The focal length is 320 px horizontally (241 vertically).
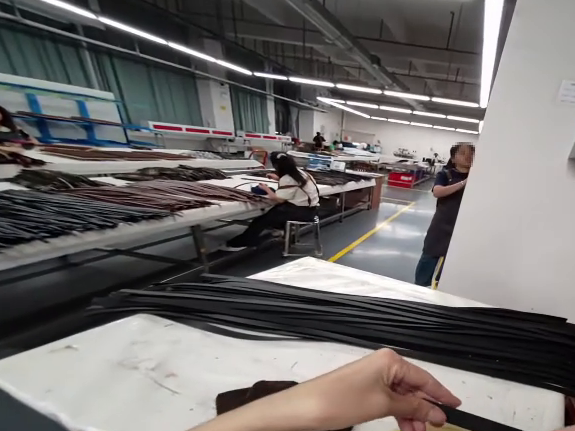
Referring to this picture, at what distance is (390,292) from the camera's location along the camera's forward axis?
2.417 feet

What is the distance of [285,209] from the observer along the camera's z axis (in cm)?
311.1

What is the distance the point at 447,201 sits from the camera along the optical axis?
6.853 feet

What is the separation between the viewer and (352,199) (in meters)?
5.412

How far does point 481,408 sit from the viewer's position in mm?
339

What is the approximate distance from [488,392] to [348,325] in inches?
11.48

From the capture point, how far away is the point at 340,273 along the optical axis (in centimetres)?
84.8

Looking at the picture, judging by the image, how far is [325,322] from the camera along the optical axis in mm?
599

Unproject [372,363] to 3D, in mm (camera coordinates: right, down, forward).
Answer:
(54, 147, 222)

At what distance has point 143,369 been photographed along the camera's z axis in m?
0.543

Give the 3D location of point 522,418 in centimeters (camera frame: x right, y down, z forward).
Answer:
(29.5, 36.9, 30.6)

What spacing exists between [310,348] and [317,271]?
0.356 metres

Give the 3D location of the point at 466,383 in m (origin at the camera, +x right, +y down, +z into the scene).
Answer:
(0.251, 0.345, 0.397)

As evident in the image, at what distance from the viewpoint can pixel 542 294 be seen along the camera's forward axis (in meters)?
0.896
